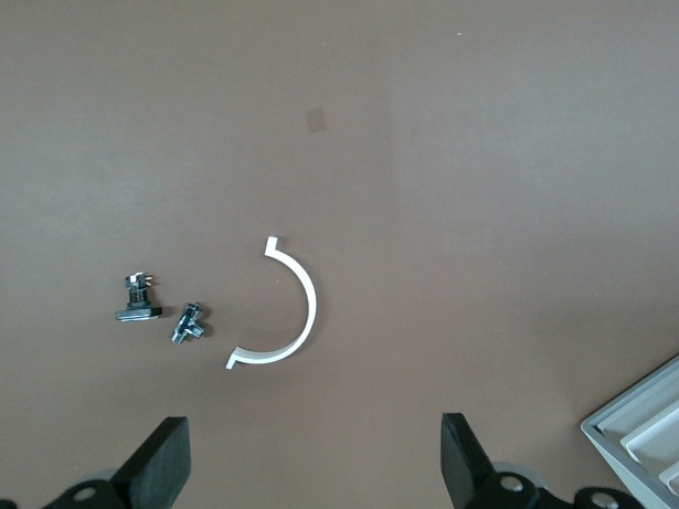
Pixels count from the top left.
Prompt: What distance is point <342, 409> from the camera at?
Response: roughly 61.1 centimeters

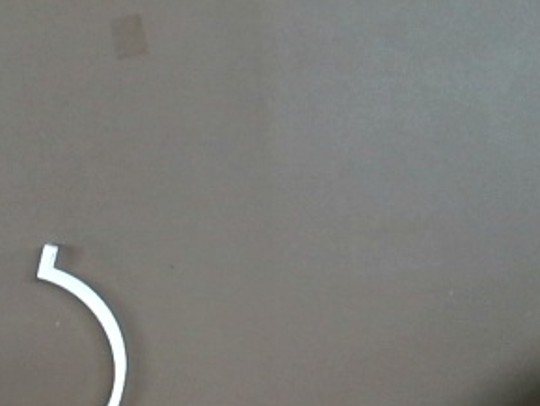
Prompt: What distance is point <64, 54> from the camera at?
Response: roughly 53.9 centimeters

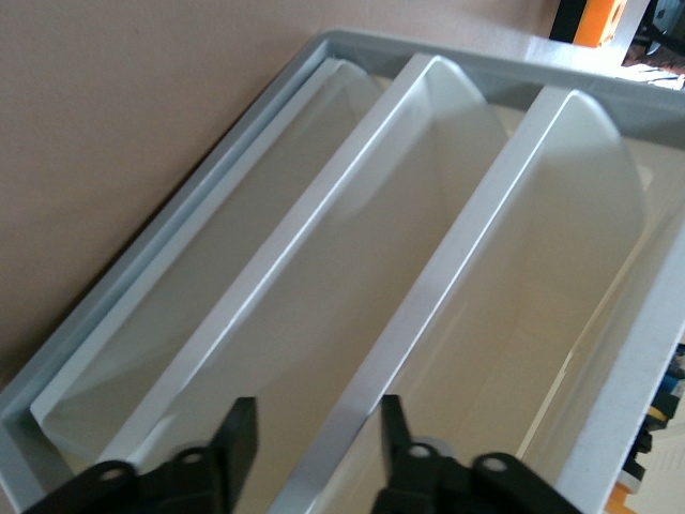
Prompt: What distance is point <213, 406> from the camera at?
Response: roughly 16.8 centimeters

